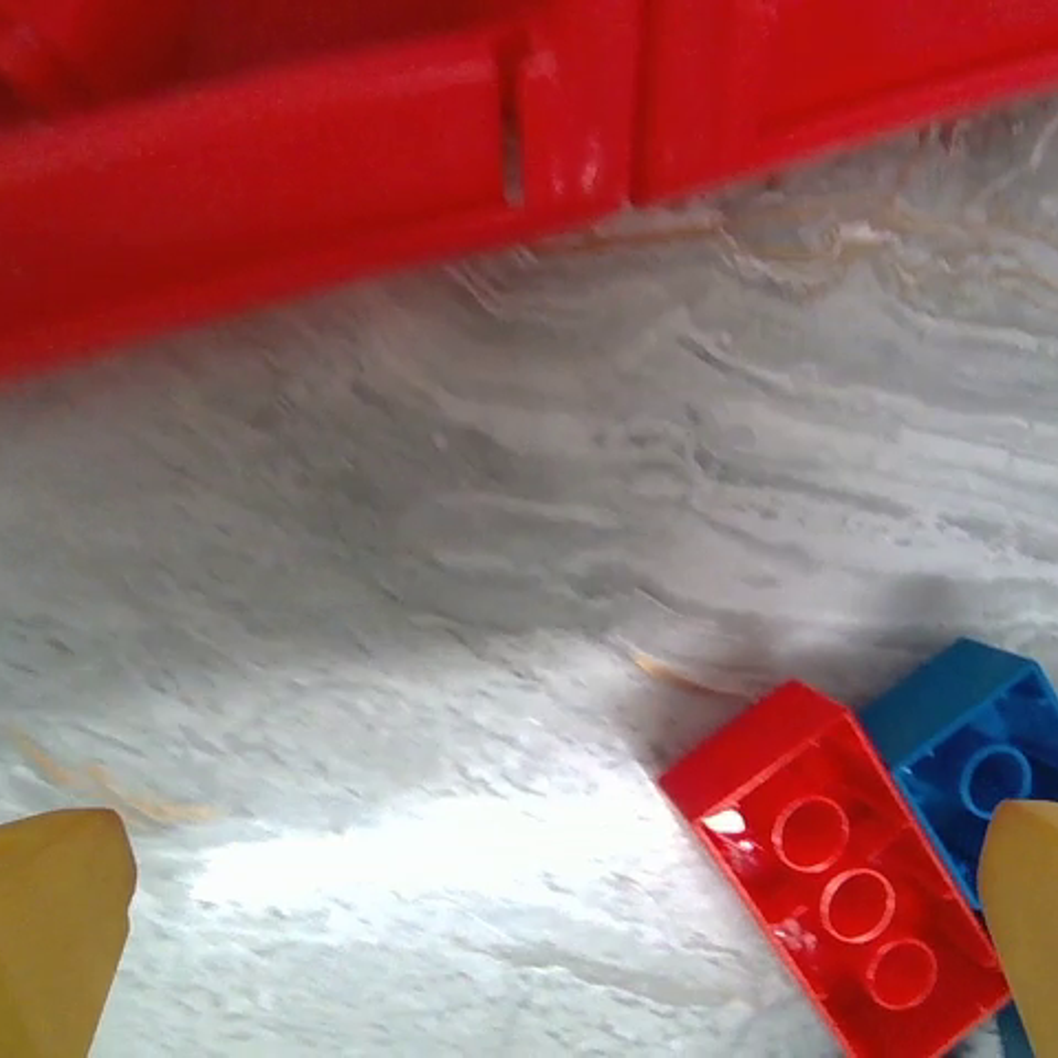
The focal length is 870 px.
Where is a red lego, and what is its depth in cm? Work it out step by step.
Location: (785, 792)
Endpoints: (767, 936), (920, 829)
Size in pixels = √((920 − 767)² + (936 − 829)²) = 187 px
Physical size ≈ 3.1 cm
Distance = focal length × physical size / size in pixels = 870 × 3.1 / 187 = 14.4 cm
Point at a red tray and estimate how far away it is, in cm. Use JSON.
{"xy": [67, 177], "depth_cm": 9.1}
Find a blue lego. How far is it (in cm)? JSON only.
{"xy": [973, 732], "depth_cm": 14.7}
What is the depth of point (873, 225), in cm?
15.5
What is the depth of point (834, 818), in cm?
14.0
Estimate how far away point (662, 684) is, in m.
0.156
